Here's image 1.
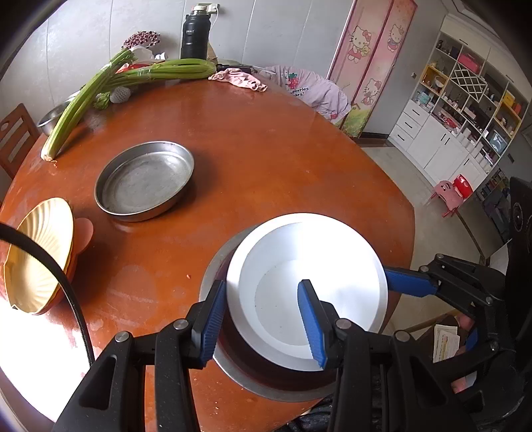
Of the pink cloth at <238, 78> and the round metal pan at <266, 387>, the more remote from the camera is the pink cloth.
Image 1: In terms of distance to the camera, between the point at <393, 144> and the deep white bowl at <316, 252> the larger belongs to the point at <393, 144>.
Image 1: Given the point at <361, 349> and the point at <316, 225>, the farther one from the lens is the point at <316, 225>.
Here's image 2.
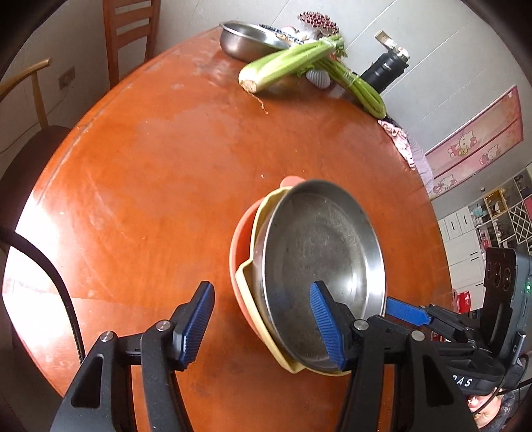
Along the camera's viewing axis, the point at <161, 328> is 7.1 cm out.
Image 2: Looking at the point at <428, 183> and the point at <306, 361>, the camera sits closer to the point at <306, 361>.
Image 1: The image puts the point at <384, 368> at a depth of 6.1 cm.
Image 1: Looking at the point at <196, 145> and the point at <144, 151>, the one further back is the point at <196, 145>.
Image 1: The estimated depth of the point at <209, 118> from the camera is 35.0 cm.
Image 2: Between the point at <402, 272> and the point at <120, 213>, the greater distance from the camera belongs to the point at <402, 272>.
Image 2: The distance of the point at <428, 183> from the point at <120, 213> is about 157.0 cm.
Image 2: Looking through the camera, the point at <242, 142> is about 20.8 cm away.
